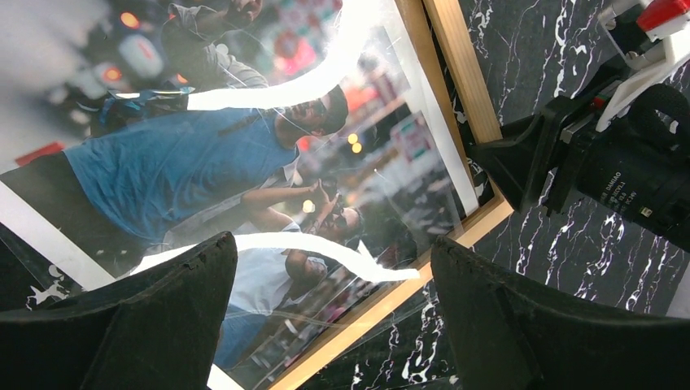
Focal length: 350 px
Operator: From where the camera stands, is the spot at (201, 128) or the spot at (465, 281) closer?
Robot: the spot at (465, 281)
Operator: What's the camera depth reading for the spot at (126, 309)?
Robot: 7.2 centimetres
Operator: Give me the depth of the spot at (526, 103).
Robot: 35.0 centimetres
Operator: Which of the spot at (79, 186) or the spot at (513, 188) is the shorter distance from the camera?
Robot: the spot at (79, 186)
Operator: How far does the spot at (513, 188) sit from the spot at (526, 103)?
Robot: 11.1 centimetres
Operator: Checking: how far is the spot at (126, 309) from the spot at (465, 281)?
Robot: 9.2 centimetres
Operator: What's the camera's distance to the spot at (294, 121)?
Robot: 26.9 centimetres
